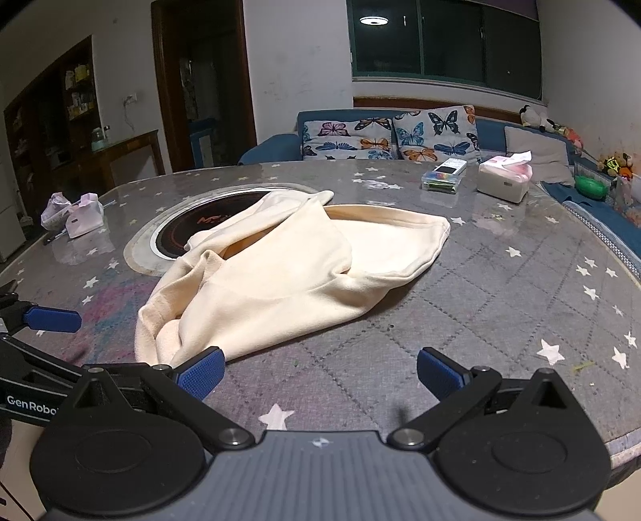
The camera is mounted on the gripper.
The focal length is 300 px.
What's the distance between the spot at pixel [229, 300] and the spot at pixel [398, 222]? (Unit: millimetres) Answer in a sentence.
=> The real-world distance between the spot at pixel [229, 300] and the spot at pixel [398, 222] is approximately 222 mm.
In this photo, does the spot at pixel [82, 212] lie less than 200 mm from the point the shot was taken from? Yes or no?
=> No.
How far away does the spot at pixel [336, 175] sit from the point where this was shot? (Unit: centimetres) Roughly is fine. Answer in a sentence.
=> The spot at pixel [336, 175] appears at a camera distance of 57 cm.
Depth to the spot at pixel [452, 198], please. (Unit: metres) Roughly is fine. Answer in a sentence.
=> The camera is separated from the spot at pixel [452, 198] by 0.44 m.
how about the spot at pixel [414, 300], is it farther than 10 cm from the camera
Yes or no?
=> Yes.
